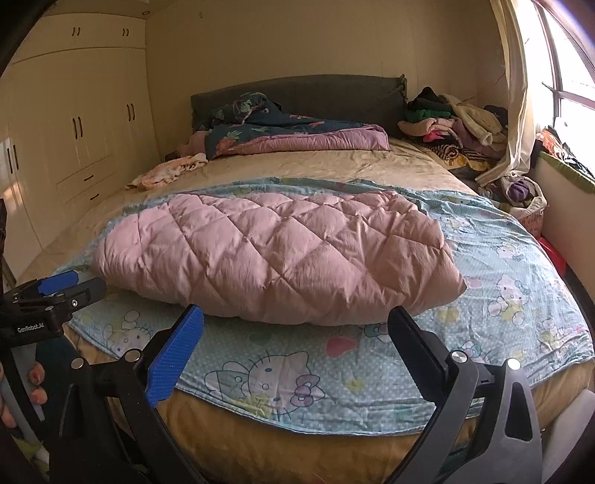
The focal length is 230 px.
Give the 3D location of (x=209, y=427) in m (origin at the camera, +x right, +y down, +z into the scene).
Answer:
(-0.093, 0.195, 0.172)

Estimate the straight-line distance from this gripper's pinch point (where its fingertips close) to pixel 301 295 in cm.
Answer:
10.6

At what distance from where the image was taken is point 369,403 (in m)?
0.187

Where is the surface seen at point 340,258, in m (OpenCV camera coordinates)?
(0.051, 0.016, 0.259)

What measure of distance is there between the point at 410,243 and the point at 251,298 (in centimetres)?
19.6

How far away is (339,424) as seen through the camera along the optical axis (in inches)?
6.80

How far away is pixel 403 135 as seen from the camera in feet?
5.658

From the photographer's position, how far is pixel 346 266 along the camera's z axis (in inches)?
9.81

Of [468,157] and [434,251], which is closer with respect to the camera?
[434,251]

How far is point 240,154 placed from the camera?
55.13 inches

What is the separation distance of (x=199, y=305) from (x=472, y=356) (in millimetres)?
354

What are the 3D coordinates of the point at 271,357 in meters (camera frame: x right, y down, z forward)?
(-0.030, 0.133, 0.245)

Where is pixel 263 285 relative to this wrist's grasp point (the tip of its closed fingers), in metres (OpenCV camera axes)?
(-0.036, 0.008, 0.115)

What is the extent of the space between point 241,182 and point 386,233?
592 millimetres

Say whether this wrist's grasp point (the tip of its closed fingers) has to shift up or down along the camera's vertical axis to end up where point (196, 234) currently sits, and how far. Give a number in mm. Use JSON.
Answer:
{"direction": "up", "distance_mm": 50}

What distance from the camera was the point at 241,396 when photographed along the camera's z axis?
0.205 metres

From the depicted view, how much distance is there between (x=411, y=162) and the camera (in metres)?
0.971

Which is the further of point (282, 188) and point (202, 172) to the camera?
point (202, 172)

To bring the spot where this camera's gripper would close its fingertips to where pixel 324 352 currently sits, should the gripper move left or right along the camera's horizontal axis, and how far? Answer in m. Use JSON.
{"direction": "right", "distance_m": 0.031}

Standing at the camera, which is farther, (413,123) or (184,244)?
(413,123)

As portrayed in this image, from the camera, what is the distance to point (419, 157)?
1.055 metres

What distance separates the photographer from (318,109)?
178.2 centimetres

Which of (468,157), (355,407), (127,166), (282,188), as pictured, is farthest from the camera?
(127,166)

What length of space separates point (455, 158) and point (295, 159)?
119.0cm

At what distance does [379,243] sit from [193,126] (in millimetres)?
2370

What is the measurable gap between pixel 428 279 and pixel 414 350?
0.161m

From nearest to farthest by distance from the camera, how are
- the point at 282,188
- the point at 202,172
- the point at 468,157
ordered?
the point at 282,188
the point at 202,172
the point at 468,157
